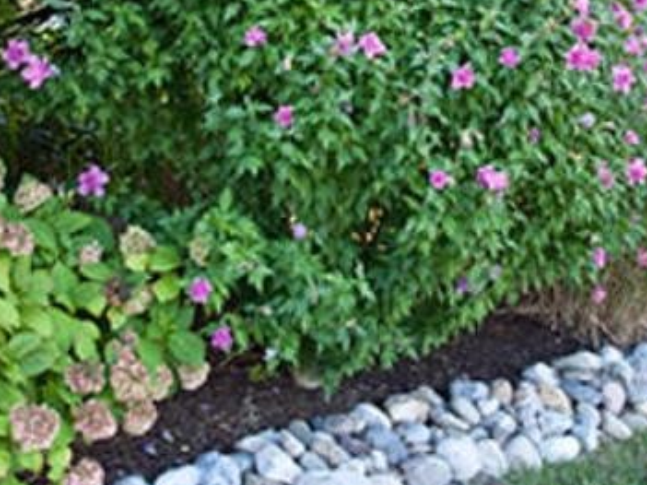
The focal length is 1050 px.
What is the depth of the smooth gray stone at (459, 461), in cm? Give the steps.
Edges: (447, 437), (476, 476)
Real span: about 12.5 cm
Span in the image = sqrt((476 - 447)^2 + (476 - 437)^2) = 49 px
Depth = focal length * real span / span in the image = 1050 * 12.5 / 49 = 267.9 cm
